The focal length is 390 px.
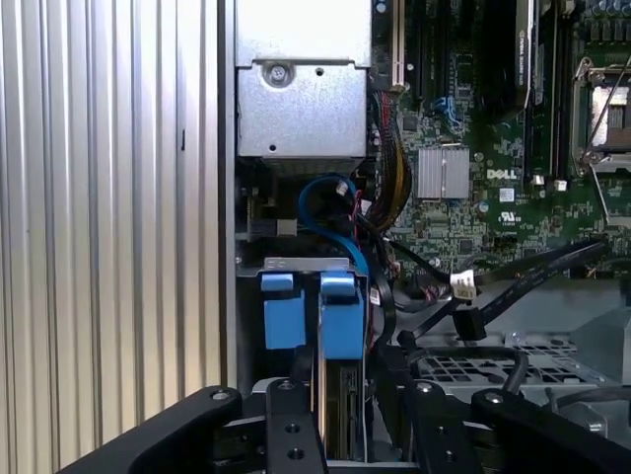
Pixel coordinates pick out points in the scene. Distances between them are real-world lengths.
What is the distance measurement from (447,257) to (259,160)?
207 mm

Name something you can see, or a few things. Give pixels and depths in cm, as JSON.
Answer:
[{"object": "loose black connector", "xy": [473, 322], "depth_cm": 17.1}, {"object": "disk", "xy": [340, 327], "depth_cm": 20.4}]

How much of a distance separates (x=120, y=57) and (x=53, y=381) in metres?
0.304

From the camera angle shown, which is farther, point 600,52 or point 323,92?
point 600,52

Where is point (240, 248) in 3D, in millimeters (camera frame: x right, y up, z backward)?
(-41, -4, -212)

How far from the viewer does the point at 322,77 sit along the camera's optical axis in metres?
0.188

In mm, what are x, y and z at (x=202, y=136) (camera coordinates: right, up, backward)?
(-103, 94, -352)

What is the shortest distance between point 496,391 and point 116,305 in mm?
341

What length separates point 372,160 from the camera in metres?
0.326

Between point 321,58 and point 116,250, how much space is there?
0.267 m

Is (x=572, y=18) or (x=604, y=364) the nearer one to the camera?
(x=604, y=364)

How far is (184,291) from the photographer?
0.358 meters

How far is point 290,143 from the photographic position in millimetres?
189

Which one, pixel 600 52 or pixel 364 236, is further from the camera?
pixel 600 52

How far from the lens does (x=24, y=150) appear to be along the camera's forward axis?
0.347 m

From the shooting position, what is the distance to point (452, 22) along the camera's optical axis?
1.069ft

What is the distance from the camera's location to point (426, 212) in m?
0.337

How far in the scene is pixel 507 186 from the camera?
33.7 centimetres
